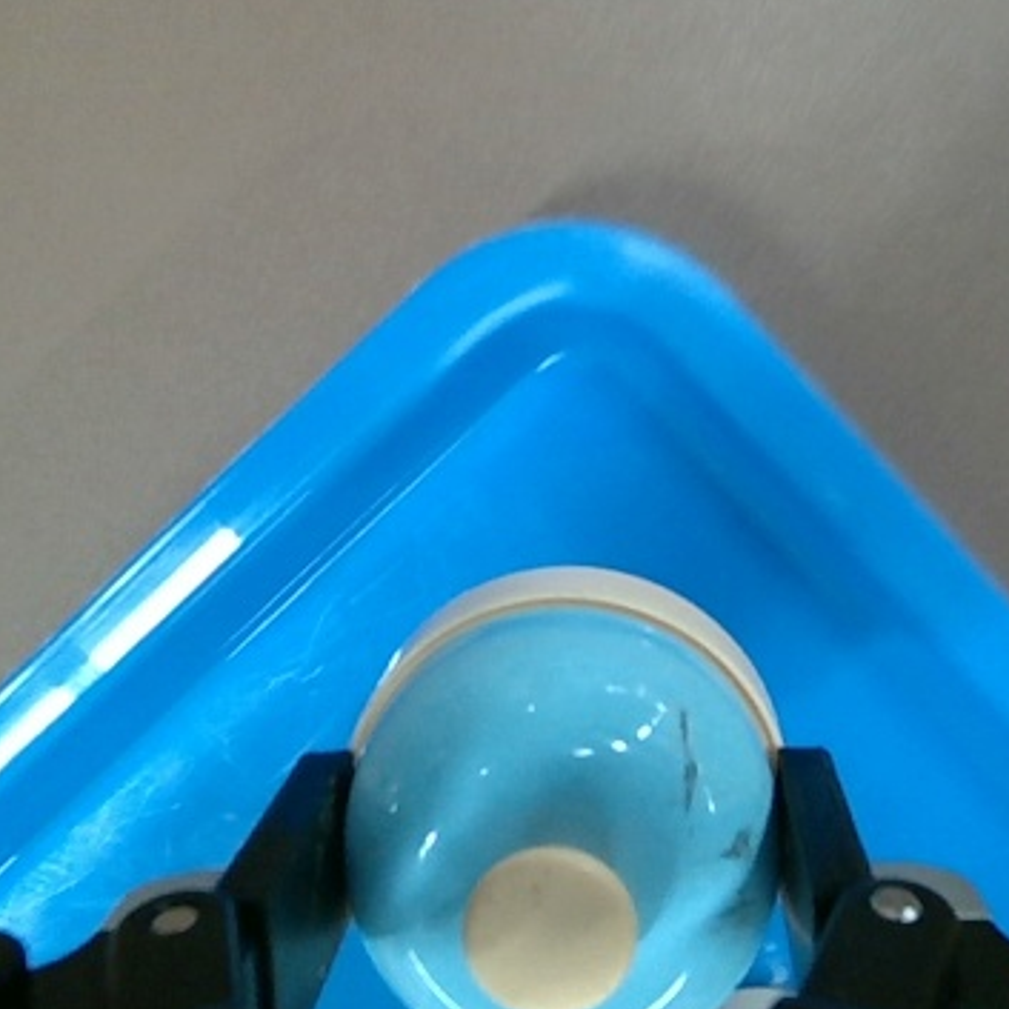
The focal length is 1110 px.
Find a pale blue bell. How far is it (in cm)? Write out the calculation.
Location: (555, 810)
Endpoints: (347, 824), (772, 816)
Size in pixels = √((772 - 347)² + (824 - 816)²) = 425 px
Actual size ≈ 5.3 cm
Depth = focal length · actual size / size in pixels = 1110 · 5.3 / 425 = 13.8 cm
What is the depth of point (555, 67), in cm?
21.8
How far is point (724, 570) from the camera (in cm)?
22.5
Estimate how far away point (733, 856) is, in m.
0.131
